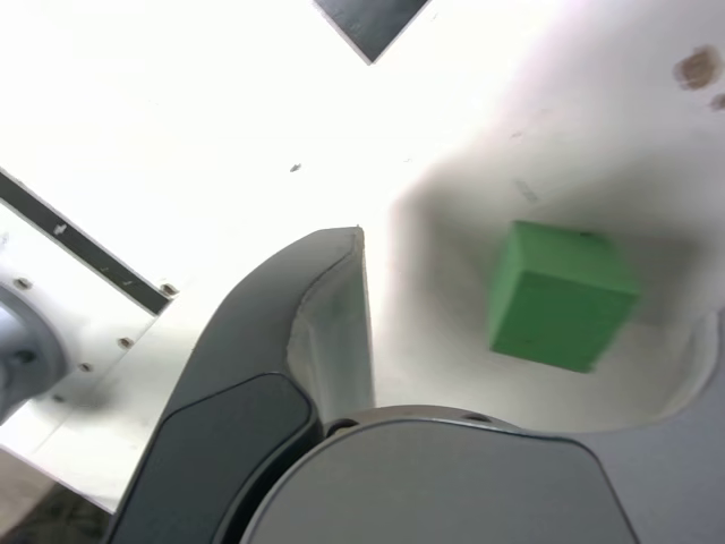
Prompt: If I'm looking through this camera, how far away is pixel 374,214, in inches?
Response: 7.7 in.

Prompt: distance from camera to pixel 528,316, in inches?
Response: 6.4 in.

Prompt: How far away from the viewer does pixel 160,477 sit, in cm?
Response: 6.2 cm.

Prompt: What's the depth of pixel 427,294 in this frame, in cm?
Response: 21.3 cm.

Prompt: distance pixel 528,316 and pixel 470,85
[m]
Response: 0.087 m.

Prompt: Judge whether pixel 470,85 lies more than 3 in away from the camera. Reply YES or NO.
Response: YES.

